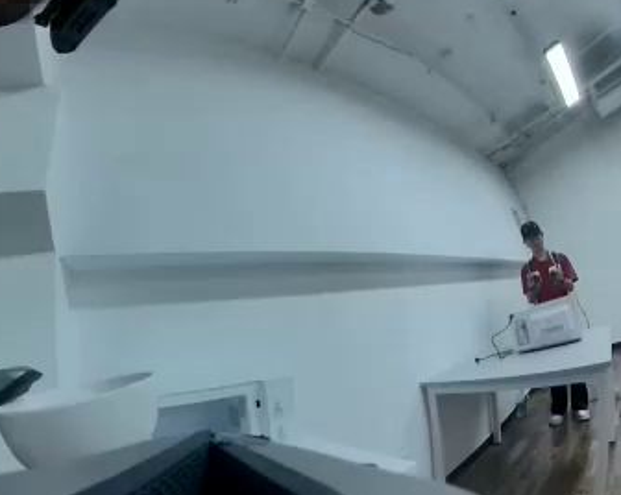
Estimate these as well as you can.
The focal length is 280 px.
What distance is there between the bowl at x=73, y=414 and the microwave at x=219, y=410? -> approximately 94.1 centimetres
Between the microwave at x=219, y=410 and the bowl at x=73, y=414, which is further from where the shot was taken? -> the microwave
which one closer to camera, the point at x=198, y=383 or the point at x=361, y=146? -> the point at x=198, y=383
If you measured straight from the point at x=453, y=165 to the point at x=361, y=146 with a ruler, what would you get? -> approximately 145.5 centimetres
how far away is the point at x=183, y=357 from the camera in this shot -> approximately 87.8 centimetres
